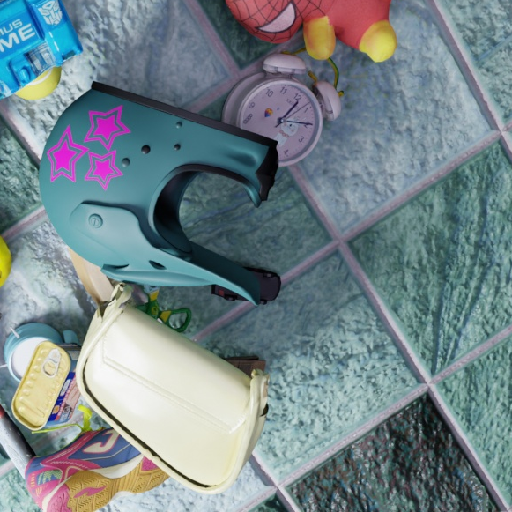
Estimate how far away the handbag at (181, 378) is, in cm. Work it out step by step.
Edges: (84, 339), (256, 443)
Real span: about 22.5 cm
Apparent span = sqrt((256 - 84)^2 + (443 - 339)^2) = 201 px
Focal length: about 810 px
Depth = focal length * real span / apparent span = 810 * 22.5 / 201 = 90.7 cm
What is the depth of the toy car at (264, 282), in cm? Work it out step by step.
Edges: (211, 285), (279, 292)
Real span: about 8.5 cm
Apparent span = sqrt((279 - 211)^2 + (292 - 285)^2) = 68 px
Depth = focal length * real span / apparent span = 810 * 8.5 / 68 = 101.2 cm
